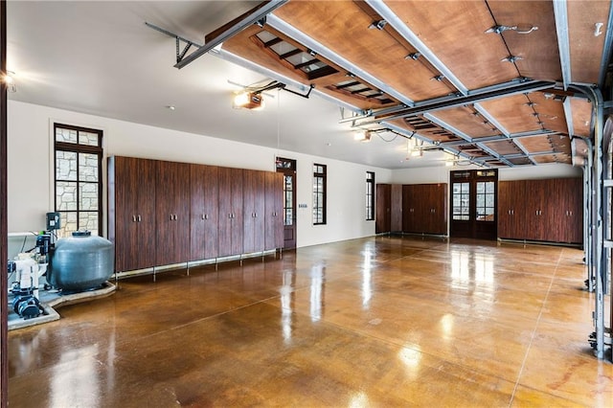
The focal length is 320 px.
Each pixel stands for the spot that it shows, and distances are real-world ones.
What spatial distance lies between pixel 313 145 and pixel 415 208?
664 cm

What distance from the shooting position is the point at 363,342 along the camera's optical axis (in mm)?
3271

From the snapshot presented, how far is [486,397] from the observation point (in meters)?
2.35

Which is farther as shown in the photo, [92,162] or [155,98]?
[92,162]

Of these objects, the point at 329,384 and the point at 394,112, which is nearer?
the point at 329,384

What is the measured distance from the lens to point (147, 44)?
9.92 ft

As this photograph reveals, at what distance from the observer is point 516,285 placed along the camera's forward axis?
17.9ft

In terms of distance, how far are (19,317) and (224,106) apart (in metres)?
3.72

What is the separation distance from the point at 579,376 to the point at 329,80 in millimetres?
3374

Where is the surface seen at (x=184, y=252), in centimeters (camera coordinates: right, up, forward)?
(-239, -95, 634)

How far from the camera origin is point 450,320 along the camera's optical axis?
153 inches

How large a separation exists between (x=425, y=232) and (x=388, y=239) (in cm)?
201

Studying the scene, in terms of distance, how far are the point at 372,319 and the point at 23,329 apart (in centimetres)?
392

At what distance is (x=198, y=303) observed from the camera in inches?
178

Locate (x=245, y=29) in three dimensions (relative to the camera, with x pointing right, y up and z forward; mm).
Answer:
(-422, 1213, 2244)

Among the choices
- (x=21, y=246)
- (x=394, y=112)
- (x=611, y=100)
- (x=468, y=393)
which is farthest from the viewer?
(x=21, y=246)

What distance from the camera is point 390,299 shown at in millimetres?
4699

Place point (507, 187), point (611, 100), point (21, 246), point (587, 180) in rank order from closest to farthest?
point (611, 100), point (21, 246), point (587, 180), point (507, 187)

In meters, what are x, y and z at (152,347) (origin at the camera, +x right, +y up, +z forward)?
(-1.50, -1.40, 3.16)

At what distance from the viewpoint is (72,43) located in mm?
3035

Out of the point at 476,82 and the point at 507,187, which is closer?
the point at 476,82

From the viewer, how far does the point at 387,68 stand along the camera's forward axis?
280 centimetres

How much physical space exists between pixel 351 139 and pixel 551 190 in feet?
23.5
